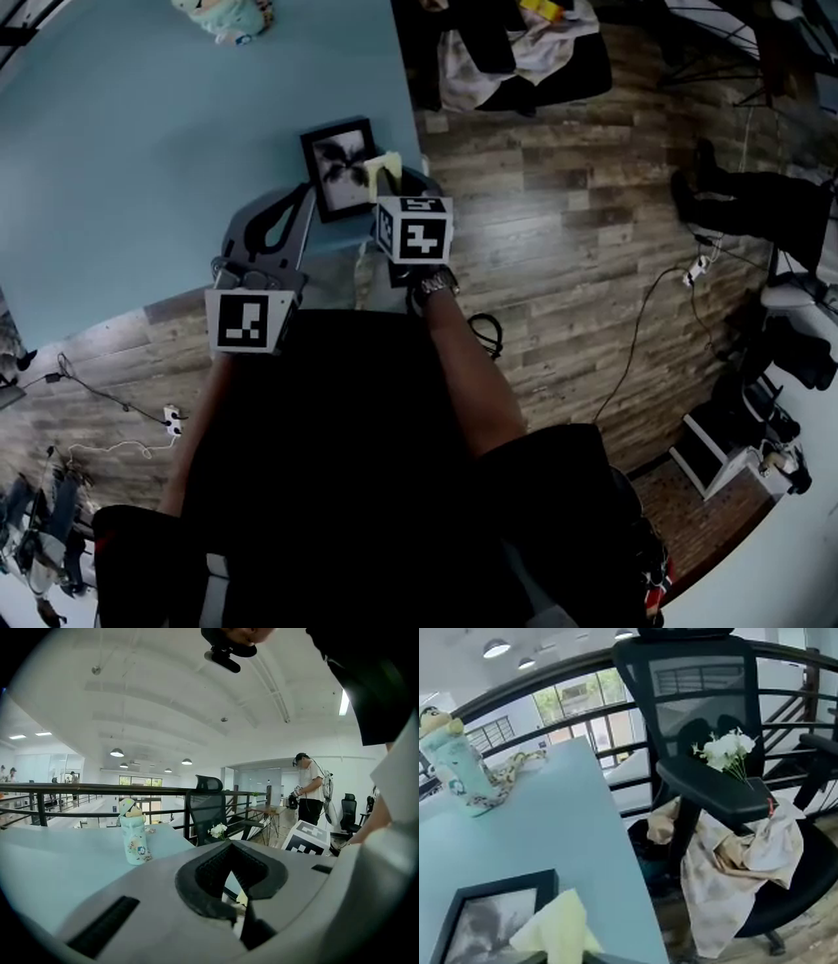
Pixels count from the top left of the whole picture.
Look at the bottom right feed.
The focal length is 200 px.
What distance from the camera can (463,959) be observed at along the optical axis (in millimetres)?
79

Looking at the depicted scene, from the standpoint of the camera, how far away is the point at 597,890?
0.485 feet

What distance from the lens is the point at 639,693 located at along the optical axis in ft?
2.046

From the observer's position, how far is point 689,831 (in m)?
0.455

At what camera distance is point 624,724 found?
5710 mm

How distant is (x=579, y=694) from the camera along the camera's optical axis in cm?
603.8

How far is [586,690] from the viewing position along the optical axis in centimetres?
603.1

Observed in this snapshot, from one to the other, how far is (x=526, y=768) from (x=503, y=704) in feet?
1.435

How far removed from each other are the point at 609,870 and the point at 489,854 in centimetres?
16.0

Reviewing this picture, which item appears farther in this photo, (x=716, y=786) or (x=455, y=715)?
(x=455, y=715)

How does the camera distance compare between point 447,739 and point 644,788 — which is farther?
point 644,788

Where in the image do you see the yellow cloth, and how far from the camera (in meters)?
(560,944), 0.076 meters

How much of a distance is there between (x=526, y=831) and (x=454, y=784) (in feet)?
0.523

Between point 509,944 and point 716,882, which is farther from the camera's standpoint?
point 716,882

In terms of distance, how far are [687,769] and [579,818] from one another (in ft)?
0.793

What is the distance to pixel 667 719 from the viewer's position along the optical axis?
651 mm

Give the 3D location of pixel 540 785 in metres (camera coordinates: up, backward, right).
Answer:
(0.027, -0.366, -0.169)

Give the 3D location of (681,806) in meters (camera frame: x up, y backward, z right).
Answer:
(-0.020, -0.432, 0.109)
